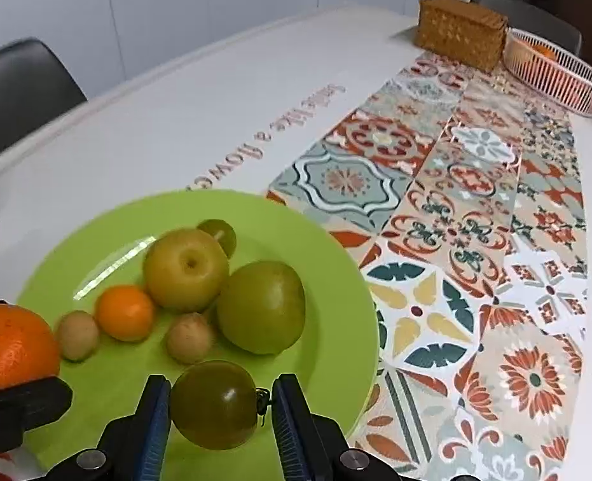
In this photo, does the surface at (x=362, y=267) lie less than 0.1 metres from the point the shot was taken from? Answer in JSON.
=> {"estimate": false}
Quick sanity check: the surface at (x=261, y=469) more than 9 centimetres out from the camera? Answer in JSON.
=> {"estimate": true}
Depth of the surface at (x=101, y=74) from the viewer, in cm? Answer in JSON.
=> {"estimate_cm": 92.0}
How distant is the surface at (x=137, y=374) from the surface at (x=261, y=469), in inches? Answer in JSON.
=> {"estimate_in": 3.5}
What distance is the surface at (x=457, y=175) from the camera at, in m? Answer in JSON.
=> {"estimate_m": 0.362}
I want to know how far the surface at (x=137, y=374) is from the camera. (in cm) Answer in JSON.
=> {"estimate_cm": 19.4}
